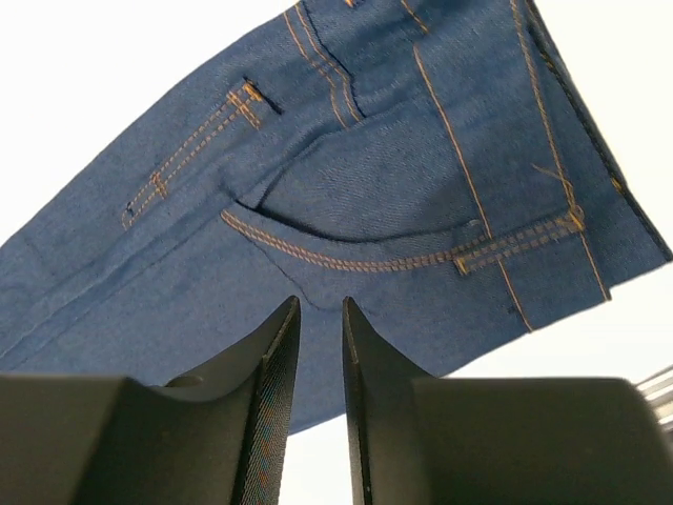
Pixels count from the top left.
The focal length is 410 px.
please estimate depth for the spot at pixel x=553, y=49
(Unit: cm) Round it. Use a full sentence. From the look of it, the spot at pixel x=553, y=49 is 18 centimetres from the camera.
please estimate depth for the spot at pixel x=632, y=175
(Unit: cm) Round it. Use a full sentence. From the look of it, the spot at pixel x=632, y=175 is 20 centimetres from the camera.
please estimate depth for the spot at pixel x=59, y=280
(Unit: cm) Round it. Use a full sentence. From the look of it, the spot at pixel x=59, y=280 is 30 centimetres from the camera.
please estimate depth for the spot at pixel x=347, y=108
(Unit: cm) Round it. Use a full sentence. From the look of it, the spot at pixel x=347, y=108 is 20 centimetres from the camera.
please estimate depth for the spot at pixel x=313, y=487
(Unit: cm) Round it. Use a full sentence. From the look of it, the spot at pixel x=313, y=487 is 38 centimetres from the camera.
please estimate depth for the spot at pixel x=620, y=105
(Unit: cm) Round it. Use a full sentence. From the look of it, the spot at pixel x=620, y=105 is 18 centimetres from the camera.
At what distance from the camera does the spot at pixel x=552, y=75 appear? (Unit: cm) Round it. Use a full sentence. The spot at pixel x=552, y=75 sits 18 centimetres from the camera.
